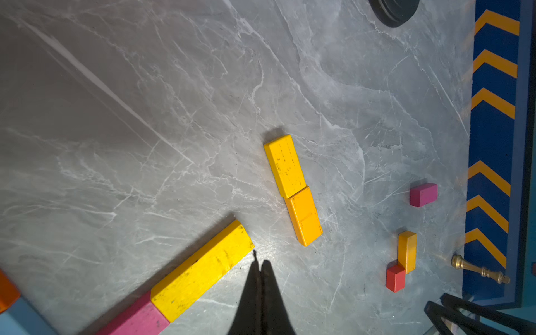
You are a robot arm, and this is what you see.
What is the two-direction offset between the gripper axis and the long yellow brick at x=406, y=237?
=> 24.7 centimeters to the right, 16.1 centimeters down
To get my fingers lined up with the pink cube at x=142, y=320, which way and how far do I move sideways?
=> 9.6 centimeters to the left
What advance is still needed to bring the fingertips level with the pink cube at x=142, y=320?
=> roughly 1.9 centimeters
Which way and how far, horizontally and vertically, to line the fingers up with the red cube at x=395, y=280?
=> 22.2 centimeters to the right, 21.5 centimeters down
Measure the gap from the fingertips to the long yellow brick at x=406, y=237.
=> roughly 34.1 centimeters
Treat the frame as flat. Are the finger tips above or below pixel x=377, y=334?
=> above
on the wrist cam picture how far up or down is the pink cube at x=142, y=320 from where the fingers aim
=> 8.4 centimeters down
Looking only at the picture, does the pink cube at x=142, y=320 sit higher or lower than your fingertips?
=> lower
